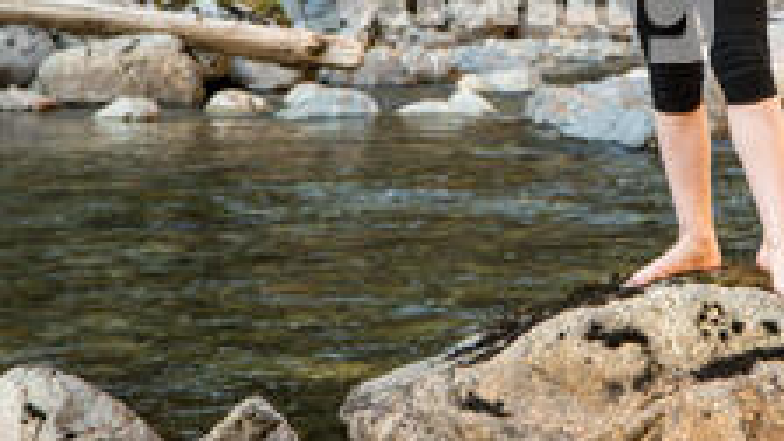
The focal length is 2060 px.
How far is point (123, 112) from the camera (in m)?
10.242
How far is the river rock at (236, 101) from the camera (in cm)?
1076.6
